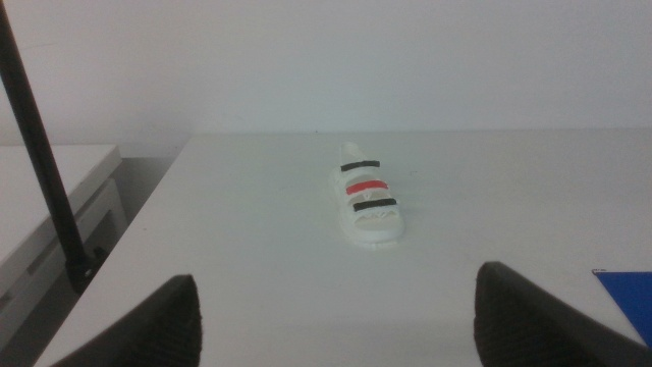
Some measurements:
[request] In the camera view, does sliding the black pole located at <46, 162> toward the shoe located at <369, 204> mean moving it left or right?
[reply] right
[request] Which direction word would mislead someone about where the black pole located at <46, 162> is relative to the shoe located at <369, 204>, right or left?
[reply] right
